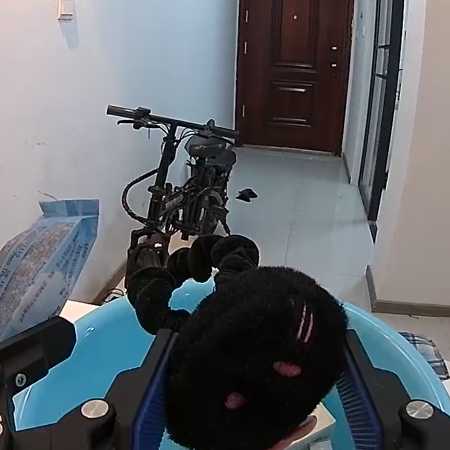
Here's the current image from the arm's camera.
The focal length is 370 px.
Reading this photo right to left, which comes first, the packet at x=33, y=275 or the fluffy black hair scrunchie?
the fluffy black hair scrunchie
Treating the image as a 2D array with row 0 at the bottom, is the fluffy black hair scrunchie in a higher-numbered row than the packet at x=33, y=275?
no
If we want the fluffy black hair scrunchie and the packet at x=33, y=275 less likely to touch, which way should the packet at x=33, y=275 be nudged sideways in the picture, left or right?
left
